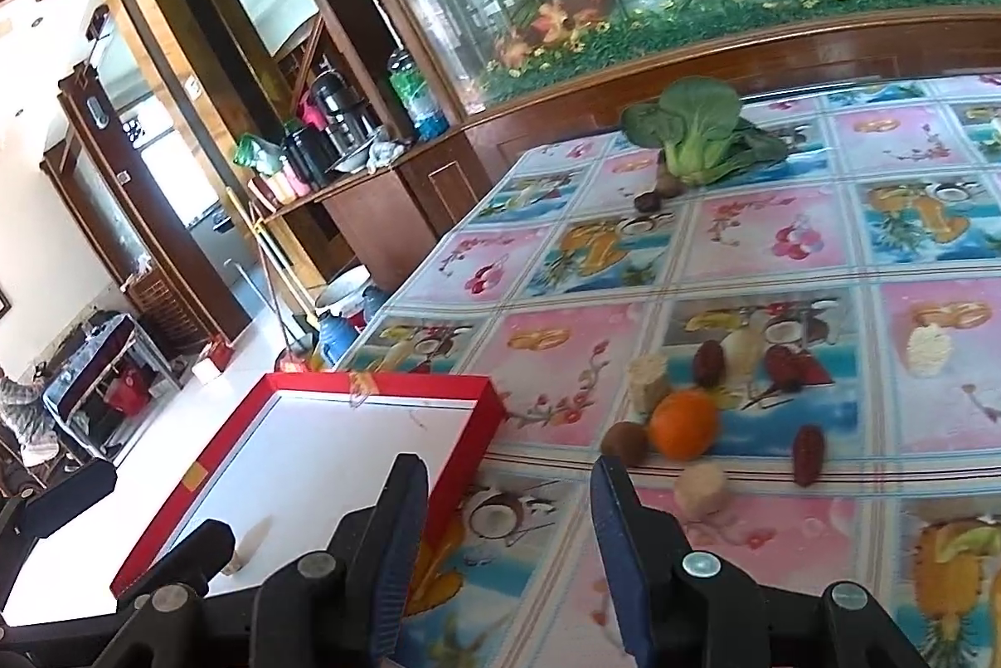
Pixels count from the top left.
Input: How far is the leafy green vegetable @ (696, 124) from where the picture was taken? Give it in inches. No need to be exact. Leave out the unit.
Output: 16
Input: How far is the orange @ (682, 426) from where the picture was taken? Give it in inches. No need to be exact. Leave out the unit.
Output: 8
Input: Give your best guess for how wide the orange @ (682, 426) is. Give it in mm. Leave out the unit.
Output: 33
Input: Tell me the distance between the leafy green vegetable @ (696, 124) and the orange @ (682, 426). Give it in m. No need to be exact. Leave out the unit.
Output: 0.30
